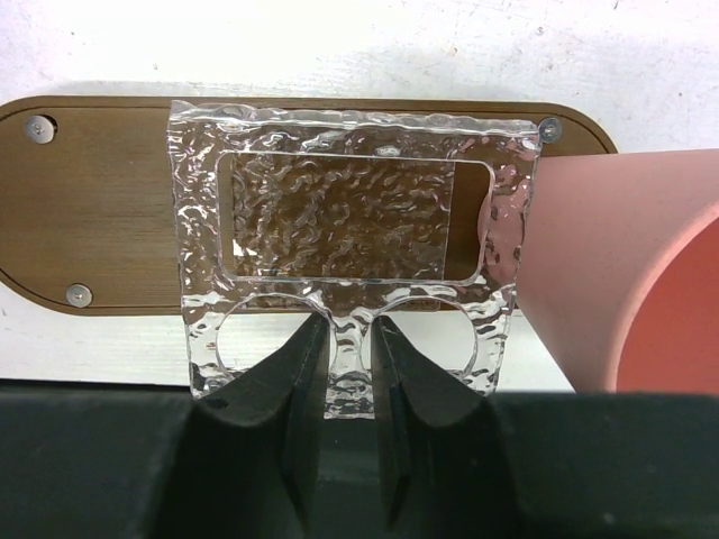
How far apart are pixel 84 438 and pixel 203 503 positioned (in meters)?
0.015

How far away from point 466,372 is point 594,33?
0.183m

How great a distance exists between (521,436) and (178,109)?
0.116 meters

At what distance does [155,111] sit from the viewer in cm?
18.8

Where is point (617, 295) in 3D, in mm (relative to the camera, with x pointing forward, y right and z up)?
(90, 54, -6)

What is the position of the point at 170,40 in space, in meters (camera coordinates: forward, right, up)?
(0.202, -0.086, 0.105)

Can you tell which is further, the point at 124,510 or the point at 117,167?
the point at 117,167

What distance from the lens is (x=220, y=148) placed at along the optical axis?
0.385ft

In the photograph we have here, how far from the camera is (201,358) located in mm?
137

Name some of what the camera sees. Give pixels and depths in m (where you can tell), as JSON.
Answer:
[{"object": "brown wooden oval tray", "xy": [102, 212], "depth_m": 0.200}, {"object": "pink cup", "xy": [629, 281], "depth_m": 0.088}, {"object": "clear textured plastic holder", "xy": [347, 212]}]

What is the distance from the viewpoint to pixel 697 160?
0.099m

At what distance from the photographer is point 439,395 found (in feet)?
0.258

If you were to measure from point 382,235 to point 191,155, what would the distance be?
0.056 m

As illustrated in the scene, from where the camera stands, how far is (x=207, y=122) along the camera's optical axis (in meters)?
0.115

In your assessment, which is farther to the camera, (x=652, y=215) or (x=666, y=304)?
(x=666, y=304)

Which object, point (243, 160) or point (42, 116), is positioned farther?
point (42, 116)

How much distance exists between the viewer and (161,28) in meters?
0.200

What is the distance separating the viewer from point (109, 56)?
0.664 ft
